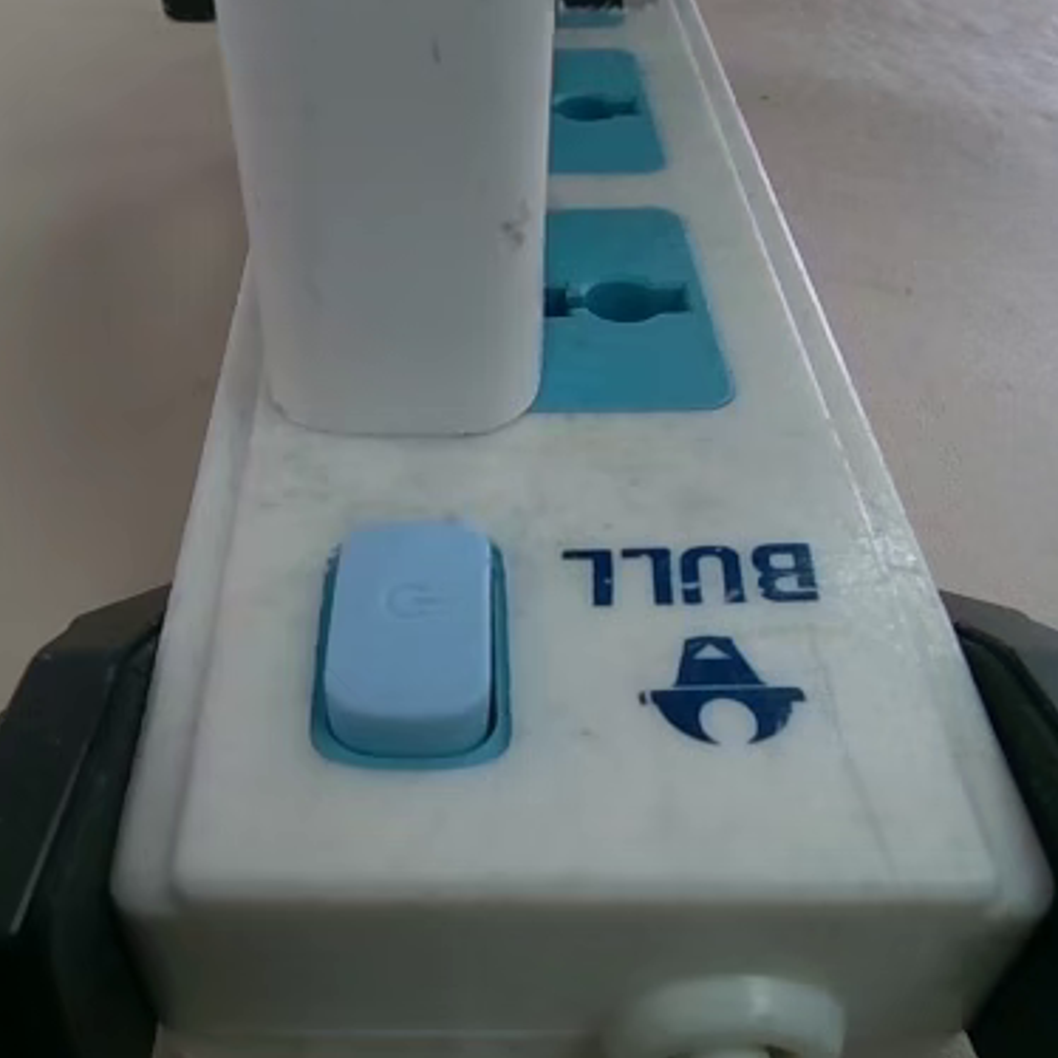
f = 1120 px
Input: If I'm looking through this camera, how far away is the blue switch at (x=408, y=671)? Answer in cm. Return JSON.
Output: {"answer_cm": 7.3}
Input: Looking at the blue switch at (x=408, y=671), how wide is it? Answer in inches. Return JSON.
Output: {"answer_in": 0.5}
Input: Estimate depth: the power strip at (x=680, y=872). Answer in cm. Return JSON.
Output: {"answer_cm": 6.7}
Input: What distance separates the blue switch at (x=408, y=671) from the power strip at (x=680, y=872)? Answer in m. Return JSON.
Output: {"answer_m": 0.021}
